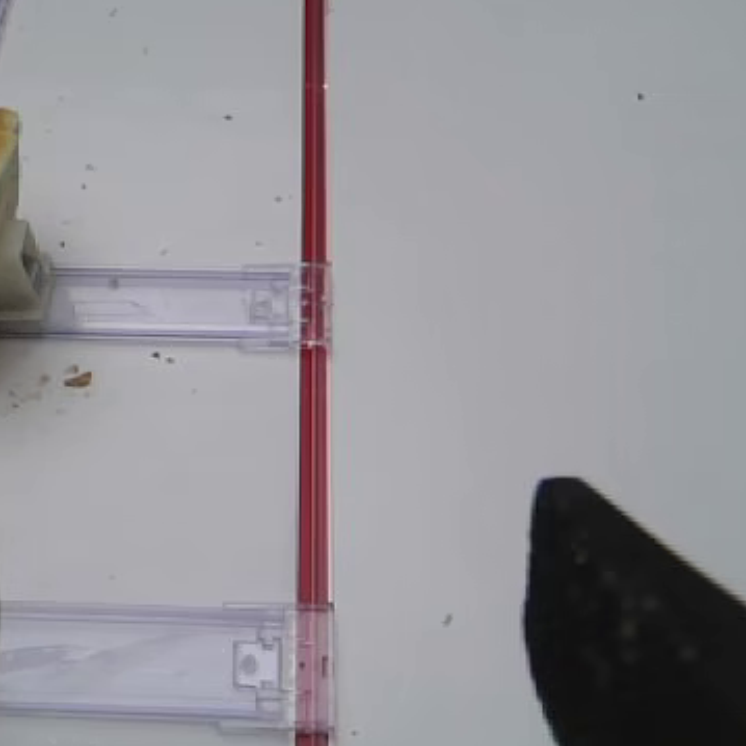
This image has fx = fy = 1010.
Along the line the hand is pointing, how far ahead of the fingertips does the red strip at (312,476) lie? About 0.215 metres
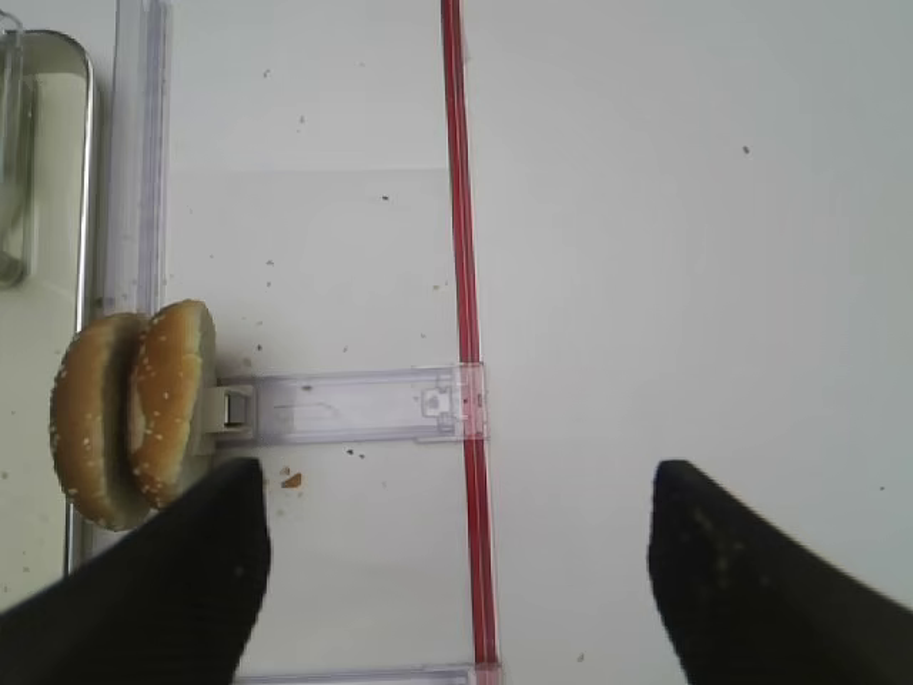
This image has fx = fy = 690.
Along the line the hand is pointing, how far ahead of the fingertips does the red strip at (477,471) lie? About 0.194 metres
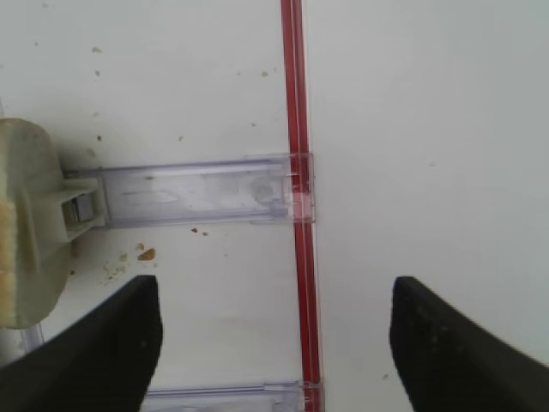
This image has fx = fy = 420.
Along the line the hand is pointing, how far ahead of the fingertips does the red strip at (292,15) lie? About 0.130 metres
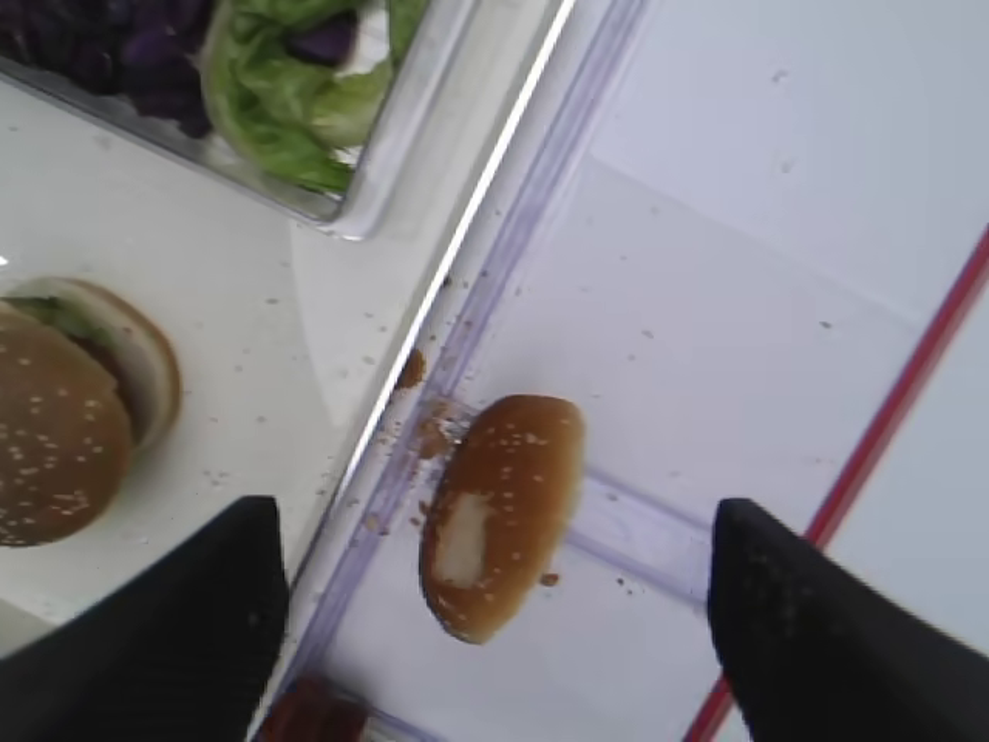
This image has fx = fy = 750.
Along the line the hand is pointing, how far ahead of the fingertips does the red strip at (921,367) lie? About 0.176 metres
